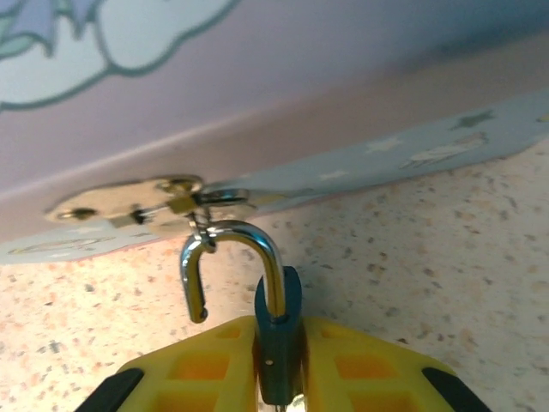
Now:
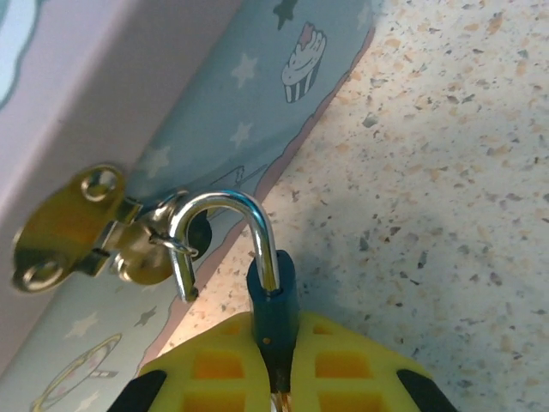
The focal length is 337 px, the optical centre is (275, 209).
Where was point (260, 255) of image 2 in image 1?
moved
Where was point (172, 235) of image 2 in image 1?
moved
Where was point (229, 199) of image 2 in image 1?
moved
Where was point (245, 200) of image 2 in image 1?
moved
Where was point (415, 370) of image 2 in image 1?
on the gripper
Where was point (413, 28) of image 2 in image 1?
out of view
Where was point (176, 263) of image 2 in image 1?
moved
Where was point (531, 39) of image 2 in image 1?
out of view
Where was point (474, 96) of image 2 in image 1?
out of view
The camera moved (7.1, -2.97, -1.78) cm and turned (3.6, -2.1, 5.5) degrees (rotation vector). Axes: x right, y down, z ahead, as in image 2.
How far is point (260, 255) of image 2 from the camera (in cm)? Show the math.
Same point in image 1: it moved, so can't triangulate
Estimated depth ~ 6.9 cm
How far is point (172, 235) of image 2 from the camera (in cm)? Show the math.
Same point in image 1: it moved, so can't triangulate
Estimated depth ~ 6.8 cm
